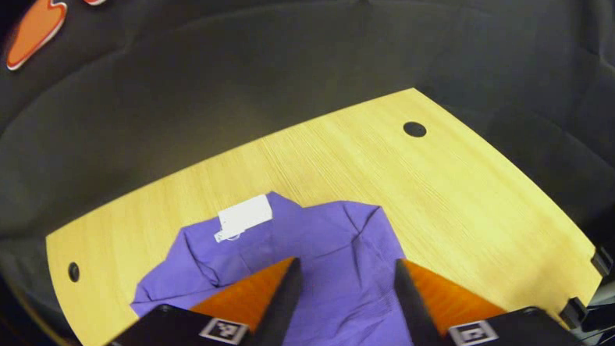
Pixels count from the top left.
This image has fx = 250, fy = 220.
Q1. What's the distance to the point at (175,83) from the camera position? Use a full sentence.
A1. The distance between the lens and the point at (175,83) is 303 mm.

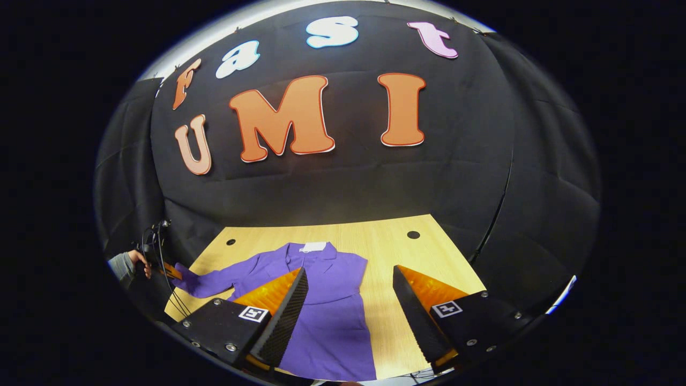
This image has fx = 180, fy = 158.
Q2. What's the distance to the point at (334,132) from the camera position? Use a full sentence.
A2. The distance between the lens and the point at (334,132) is 523 mm.

